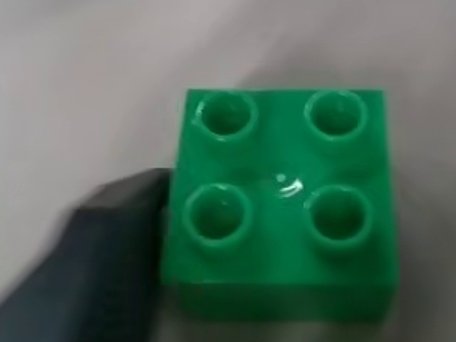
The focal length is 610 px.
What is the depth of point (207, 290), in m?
0.083
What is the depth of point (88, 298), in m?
0.069
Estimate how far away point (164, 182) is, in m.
0.101
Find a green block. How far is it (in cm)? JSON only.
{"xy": [279, 199], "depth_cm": 8.6}
